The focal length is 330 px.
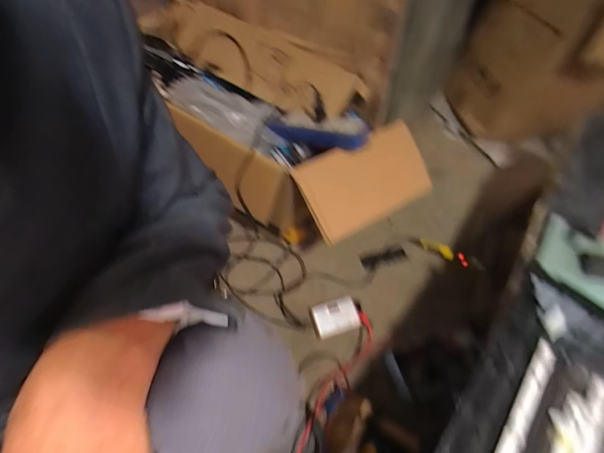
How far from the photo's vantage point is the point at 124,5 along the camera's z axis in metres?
0.22

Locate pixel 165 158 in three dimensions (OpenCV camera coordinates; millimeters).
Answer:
(-119, -59, 283)

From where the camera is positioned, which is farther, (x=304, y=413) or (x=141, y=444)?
(x=304, y=413)

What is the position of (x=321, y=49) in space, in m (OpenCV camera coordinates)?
(0.037, -0.347, 0.640)

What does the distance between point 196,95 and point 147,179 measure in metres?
0.37

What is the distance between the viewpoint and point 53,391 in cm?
18.2

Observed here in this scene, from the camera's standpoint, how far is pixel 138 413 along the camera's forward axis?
0.20 meters

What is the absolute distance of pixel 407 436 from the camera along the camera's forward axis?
1.756ft

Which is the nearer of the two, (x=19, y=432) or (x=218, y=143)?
(x=19, y=432)

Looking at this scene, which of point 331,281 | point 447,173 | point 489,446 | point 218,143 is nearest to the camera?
point 489,446

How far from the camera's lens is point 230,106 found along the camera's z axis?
0.60 meters

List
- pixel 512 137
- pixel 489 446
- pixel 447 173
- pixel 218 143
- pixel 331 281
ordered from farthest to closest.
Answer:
pixel 512 137
pixel 447 173
pixel 331 281
pixel 218 143
pixel 489 446

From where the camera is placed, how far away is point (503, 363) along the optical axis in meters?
0.39

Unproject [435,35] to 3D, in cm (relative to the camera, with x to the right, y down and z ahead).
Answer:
(30.1, -43.1, 73.7)

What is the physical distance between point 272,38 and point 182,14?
0.754 ft

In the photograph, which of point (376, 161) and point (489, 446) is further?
point (376, 161)

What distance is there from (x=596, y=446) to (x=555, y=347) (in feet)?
0.35

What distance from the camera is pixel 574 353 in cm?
42.8

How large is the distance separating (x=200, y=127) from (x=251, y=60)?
0.22 metres

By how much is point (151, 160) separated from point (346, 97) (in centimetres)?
48.8

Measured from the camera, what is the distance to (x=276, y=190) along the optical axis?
0.57 meters

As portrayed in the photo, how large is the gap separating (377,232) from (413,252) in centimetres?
10.2

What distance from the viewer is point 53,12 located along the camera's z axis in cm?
17.5
